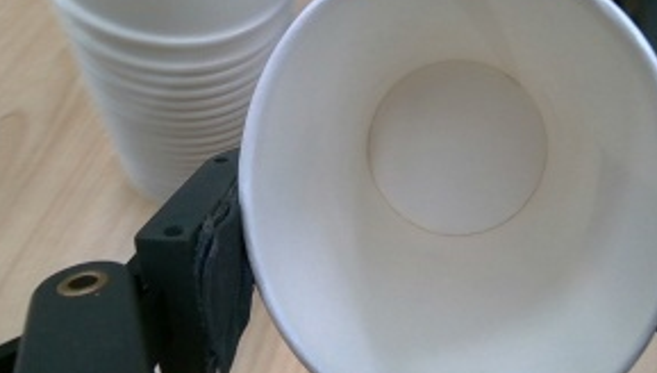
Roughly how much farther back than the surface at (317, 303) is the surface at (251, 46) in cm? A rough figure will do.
7
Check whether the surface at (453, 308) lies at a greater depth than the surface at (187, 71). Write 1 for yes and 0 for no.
0
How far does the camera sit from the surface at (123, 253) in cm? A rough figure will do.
21
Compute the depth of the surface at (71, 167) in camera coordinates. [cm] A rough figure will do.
23
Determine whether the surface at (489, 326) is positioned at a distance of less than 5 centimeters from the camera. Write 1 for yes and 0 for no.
0
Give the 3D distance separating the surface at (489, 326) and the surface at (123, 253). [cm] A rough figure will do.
17
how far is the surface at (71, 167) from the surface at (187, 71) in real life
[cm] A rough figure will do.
11
